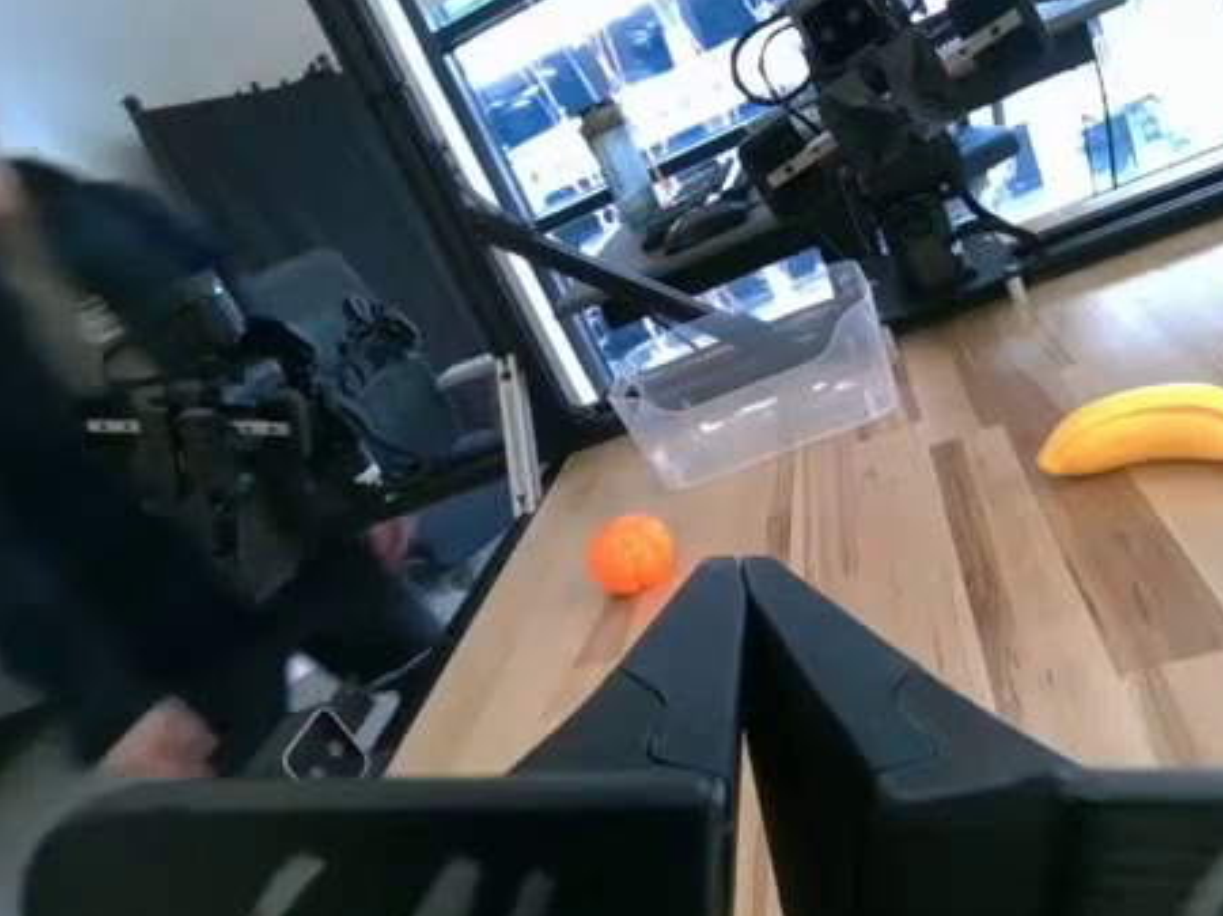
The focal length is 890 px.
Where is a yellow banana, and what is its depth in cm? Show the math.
Pixel: (1186, 422)
Endpoints: (1151, 388), (1155, 458)
Size in pixels = sqrt((1155 - 1151)^2 + (458 - 388)^2) = 70 px
Real size: about 3.3 cm
Distance = focal length * real size / size in pixels = 890 * 3.3 / 70 = 42.0 cm
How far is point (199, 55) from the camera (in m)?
2.788
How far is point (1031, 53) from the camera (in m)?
0.523
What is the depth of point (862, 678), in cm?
7.3
